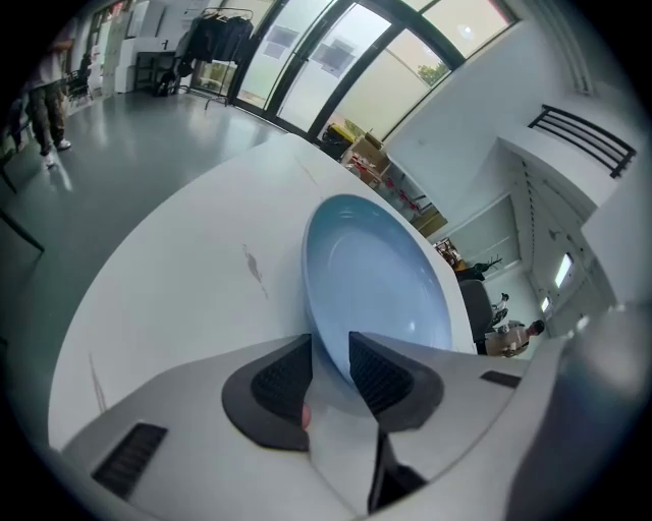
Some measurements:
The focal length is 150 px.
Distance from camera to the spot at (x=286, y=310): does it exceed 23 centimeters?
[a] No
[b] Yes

a

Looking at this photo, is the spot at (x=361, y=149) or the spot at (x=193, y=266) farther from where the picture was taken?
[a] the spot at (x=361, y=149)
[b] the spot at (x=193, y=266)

a

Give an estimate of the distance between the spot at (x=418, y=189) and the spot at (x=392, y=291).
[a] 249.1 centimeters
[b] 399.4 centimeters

a

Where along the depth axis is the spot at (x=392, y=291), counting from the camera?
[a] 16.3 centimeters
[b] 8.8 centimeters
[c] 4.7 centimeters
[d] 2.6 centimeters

a

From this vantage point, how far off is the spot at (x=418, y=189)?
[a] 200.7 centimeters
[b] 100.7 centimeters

a

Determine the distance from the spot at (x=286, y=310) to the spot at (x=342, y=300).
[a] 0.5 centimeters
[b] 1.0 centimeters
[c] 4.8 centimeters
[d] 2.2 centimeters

c

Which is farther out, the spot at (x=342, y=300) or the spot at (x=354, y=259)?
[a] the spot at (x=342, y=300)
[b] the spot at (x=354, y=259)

b

